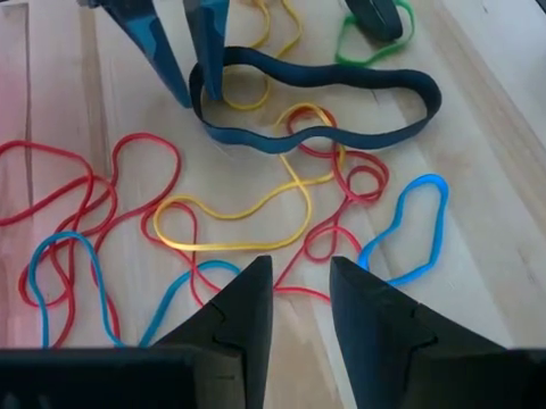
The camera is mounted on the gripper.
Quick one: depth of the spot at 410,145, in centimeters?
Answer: 22.1 cm.
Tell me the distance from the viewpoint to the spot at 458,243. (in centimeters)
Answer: 19.7 cm.
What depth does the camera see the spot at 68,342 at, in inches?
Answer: 6.7 in.
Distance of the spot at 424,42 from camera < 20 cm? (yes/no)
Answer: No.
